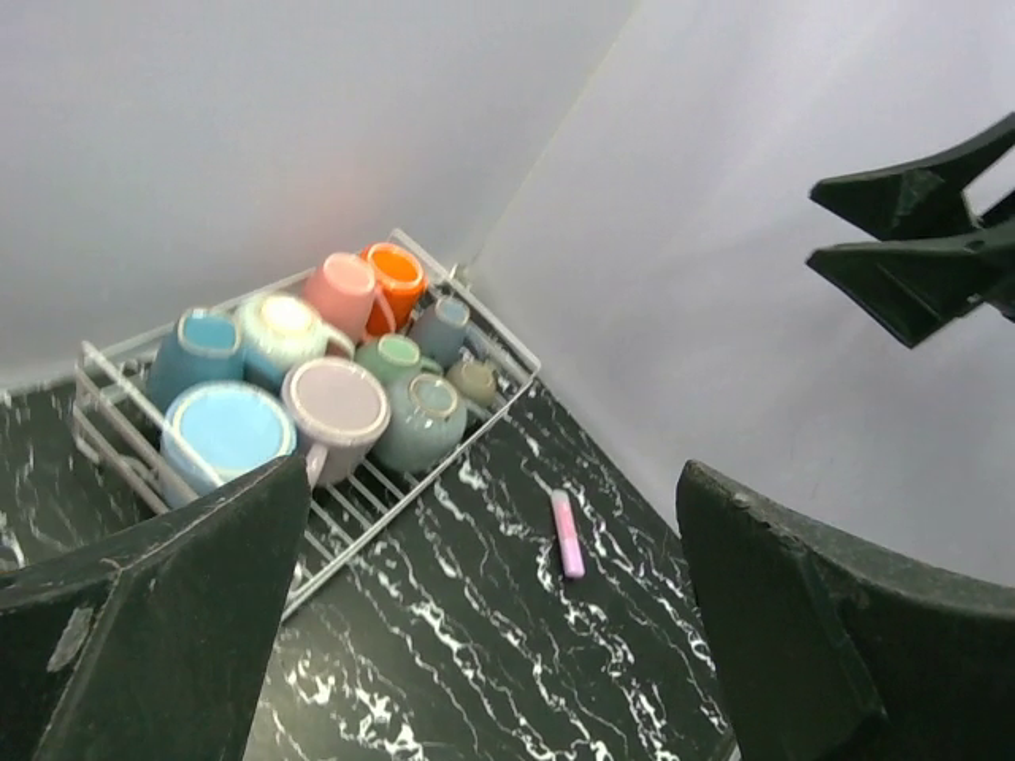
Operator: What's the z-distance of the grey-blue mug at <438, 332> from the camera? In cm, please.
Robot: 72.9 cm
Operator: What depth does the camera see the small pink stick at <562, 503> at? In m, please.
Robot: 0.799 m
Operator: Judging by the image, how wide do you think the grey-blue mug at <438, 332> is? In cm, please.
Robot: 5.8 cm
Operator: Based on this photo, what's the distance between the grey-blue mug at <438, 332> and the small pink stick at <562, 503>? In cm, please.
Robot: 27.2 cm
